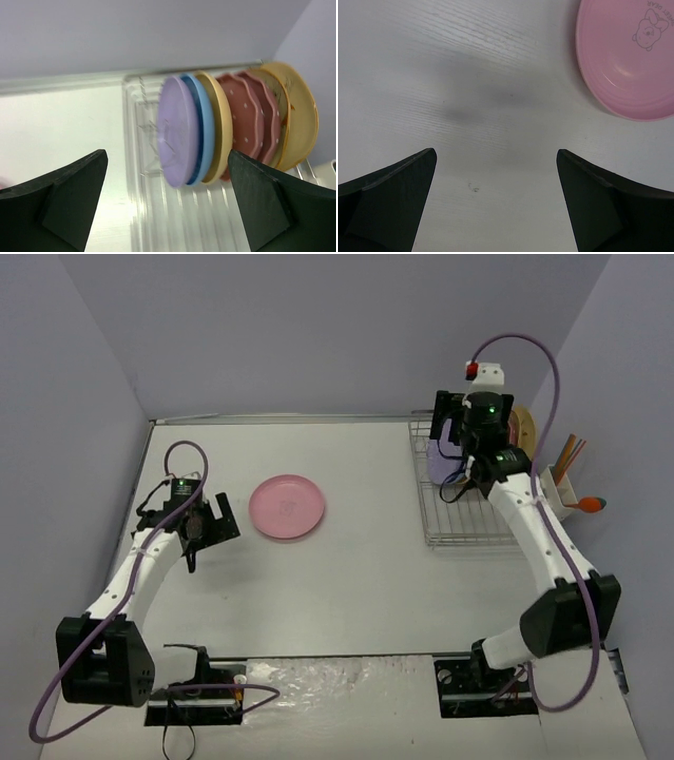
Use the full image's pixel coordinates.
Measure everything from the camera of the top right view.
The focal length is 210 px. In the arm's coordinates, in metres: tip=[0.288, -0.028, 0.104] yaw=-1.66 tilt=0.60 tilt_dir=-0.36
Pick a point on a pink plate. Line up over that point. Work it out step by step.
Pink plate: pixel (632, 63)
Where the gripper would land: (484, 120)
Error right in the picture ~ 0.171 m
Error up in the picture ~ 0.063 m
Picture right, in the arm's axes = (cos(yaw), sin(yaw)) = (cos(-1.66), sin(-1.66)) = (-0.089, -0.996)
Picture up, in the arm's axes = (-sin(yaw), cos(yaw)) = (0.996, -0.089)
Move = error right * picture right + error up * picture up = 0.171 * (-0.089, -0.996) + 0.063 * (0.996, -0.089) = (0.048, -0.176) m
Goal = tip + move = (0.288, -0.028) + (0.048, -0.176) = (0.336, -0.204) m
Length of the move = sqrt(0.048**2 + (-0.176)**2) = 0.182 m
Lined up to begin with (within 0.02 m)? 0.182 >= 0.02, so no
